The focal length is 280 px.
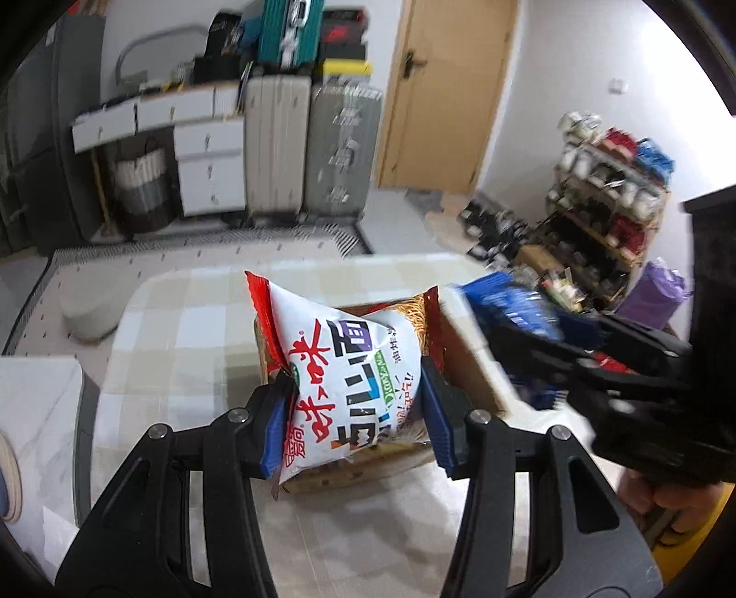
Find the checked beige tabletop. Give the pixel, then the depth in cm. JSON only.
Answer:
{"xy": [184, 331], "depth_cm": 40.0}

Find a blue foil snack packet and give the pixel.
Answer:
(506, 304)

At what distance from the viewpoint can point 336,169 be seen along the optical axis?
1580 mm

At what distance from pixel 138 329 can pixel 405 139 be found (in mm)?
2252

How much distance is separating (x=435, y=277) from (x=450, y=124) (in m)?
2.066

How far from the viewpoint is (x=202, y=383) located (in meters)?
0.343

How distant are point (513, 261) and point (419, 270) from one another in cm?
131.9

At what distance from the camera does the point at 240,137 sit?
1261 millimetres

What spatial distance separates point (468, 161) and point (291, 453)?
2795 mm

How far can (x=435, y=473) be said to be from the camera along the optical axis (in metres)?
0.308

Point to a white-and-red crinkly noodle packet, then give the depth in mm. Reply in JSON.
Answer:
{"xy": [343, 377], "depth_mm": 96}

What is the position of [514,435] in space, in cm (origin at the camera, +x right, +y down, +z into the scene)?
(4.3, 4.1, 6.4)

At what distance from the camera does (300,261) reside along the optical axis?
0.593 meters

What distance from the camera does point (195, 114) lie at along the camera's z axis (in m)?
1.062

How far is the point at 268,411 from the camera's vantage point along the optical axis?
8.0cm

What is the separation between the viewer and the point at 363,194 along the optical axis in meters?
1.765

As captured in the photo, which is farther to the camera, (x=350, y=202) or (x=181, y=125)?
(x=350, y=202)

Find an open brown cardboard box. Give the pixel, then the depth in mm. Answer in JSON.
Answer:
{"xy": [465, 364], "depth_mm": 332}

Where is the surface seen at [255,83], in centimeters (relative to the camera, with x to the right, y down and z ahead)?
(-53.0, -104.5, 107.9)

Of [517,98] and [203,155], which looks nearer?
[203,155]
